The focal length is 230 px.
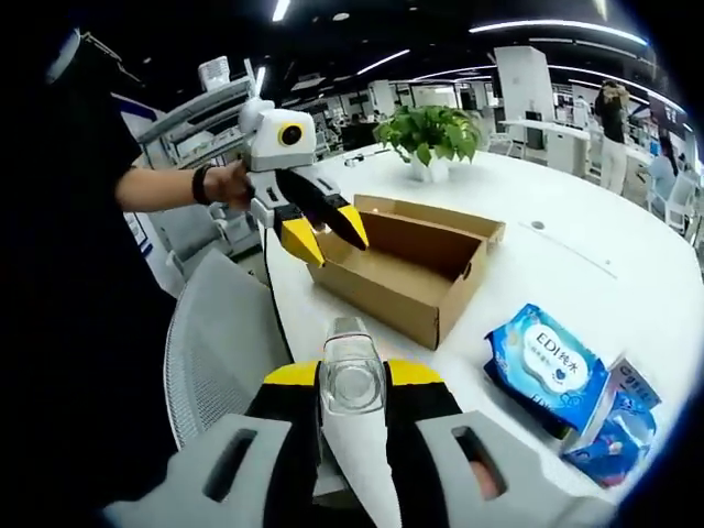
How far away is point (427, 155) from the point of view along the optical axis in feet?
2.082

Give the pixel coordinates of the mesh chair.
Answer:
[215,351]

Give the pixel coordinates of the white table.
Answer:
(572,275)

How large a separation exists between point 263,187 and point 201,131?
4433 mm

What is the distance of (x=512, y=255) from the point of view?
380 millimetres

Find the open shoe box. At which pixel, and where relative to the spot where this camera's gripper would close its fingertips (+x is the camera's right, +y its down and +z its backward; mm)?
(403, 270), offset (83, -36, -304)

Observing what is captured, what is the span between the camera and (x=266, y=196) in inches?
8.04

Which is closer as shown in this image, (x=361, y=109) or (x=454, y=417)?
(x=454, y=417)

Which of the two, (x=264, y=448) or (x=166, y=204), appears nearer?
(x=264, y=448)

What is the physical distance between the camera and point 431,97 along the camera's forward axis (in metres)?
4.549

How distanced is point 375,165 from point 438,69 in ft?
17.938

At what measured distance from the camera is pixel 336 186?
242mm

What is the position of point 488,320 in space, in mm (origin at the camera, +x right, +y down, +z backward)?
(200, 89, -291)

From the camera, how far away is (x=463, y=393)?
0.729ft

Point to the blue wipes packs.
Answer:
(547, 369)

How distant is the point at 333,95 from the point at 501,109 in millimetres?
4169

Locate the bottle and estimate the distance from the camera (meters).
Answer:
(352, 384), 0.083 meters

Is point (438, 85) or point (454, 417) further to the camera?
point (438, 85)

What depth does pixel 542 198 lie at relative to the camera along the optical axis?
0.510 metres

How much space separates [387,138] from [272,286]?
1.962 ft

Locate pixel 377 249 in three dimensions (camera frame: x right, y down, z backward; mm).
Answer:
(54, -24, -508)

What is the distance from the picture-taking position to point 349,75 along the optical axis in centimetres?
456.3
